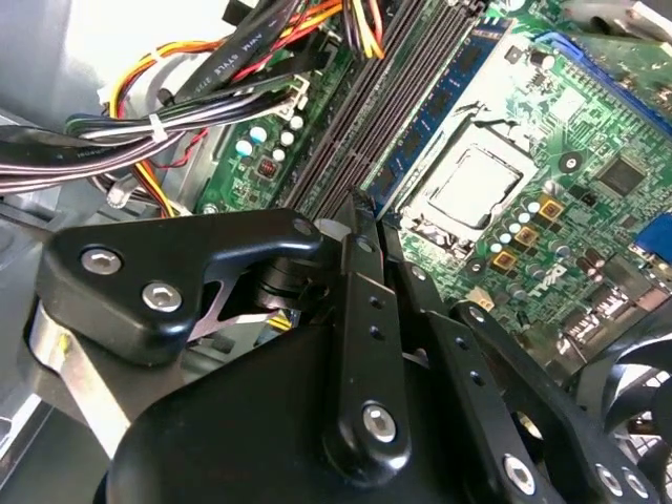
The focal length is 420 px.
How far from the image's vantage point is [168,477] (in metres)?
0.050

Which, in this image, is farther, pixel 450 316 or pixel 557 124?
pixel 557 124

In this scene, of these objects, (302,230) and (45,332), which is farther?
(302,230)

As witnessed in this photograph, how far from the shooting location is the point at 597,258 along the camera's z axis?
24.2 centimetres

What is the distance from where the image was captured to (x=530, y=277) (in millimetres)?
249

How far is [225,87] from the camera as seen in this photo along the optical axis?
13.8cm

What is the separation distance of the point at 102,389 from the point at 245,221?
51mm

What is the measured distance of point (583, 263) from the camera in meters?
0.244

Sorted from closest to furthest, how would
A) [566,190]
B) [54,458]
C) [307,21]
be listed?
[307,21] → [54,458] → [566,190]

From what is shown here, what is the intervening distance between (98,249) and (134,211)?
0.549 feet

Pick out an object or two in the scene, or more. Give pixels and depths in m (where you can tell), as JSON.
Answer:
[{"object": "CPU socket", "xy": [467, 189], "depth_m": 0.212}, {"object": "ram", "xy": [441, 105], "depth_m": 0.154}, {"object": "cables", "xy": [211, 105]}]

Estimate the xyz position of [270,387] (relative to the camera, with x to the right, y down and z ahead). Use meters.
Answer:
(-0.010, 0.023, 0.069)

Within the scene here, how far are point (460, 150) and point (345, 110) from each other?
6.0 cm

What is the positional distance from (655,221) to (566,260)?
50mm

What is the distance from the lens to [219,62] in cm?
13.1

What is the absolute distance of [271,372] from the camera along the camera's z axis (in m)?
0.072

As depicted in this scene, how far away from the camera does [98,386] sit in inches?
2.56

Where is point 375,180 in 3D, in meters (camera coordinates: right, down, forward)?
(0.017, -0.029, 0.173)
